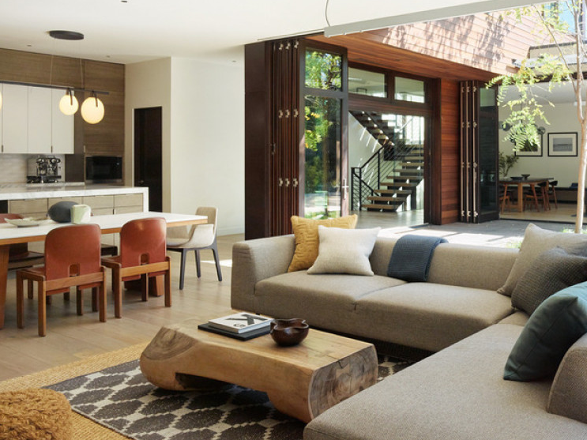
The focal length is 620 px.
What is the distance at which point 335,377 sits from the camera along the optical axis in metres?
2.84

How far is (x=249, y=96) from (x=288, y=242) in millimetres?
3990

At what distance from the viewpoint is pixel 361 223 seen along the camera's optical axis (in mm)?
11492

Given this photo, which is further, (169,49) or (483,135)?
(483,135)

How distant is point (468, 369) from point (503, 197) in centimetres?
1307

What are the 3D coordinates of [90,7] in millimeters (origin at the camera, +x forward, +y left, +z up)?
(6231, 2065, 2162)

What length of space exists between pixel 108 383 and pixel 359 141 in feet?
41.1

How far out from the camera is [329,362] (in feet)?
9.27

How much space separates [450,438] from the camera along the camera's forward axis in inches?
75.0

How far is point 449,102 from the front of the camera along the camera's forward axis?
12.2 metres

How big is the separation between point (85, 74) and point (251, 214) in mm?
3571

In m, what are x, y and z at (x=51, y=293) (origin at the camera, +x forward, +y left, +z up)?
(4.52, 1.76, -0.53)

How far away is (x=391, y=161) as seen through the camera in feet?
50.4

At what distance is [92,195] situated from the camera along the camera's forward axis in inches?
292

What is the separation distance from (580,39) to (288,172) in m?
3.63

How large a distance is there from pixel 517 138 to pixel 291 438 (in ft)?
19.6

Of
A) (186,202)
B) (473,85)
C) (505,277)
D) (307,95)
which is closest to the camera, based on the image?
(505,277)

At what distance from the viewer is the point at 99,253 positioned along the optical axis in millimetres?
4743

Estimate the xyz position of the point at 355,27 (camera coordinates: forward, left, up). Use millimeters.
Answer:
(5650, -570, 1765)

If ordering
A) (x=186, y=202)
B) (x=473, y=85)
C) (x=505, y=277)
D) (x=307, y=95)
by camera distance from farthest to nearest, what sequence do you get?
(x=473, y=85) > (x=186, y=202) > (x=307, y=95) > (x=505, y=277)

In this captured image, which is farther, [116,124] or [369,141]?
[369,141]

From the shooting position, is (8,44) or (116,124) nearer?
(8,44)

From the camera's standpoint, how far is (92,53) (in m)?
8.97
